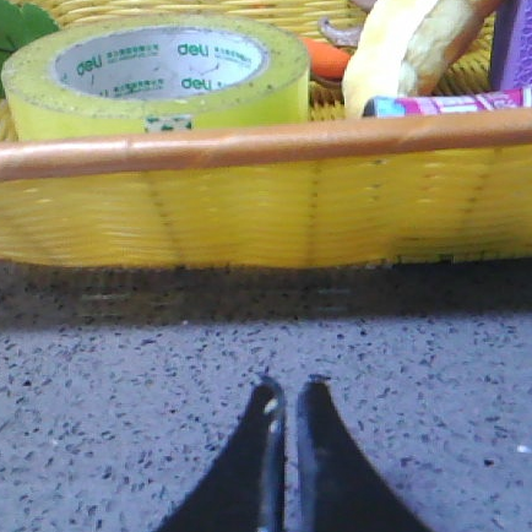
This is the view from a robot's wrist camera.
1. how do i move the hand so it points straight at the yellow basket near [255, 216], left/right and up/down
Report lengths in mm. Use signs: + is left and up.
[8, 24]
2. Please report the distance between the fingertips and the tape near [158, 74]. Report lengths in mm.
197
3. How much should the hand move up or down, in its own frame, to line up with the banana near [413, 44], in mm? Count up as positive.
68
4. Does the end effector need a leftward or rightward shift to align with the banana near [413, 44]?
right
